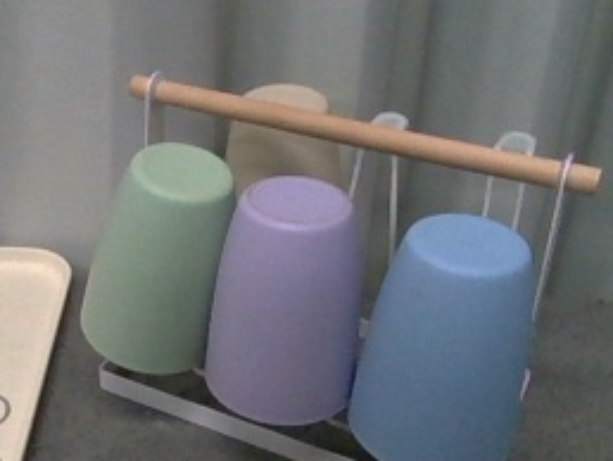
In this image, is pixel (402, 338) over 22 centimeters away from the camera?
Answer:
yes
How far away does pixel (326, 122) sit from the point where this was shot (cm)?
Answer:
The camera is 51.6 centimeters from pixel (326, 122).
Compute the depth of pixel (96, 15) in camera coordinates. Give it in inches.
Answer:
Roughly 23.0 inches from the viewpoint.
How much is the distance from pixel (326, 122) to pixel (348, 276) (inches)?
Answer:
It comes to 4.1 inches.
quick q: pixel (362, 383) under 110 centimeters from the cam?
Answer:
yes
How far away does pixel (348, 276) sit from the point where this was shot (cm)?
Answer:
Roughly 44.7 centimeters from the viewpoint.
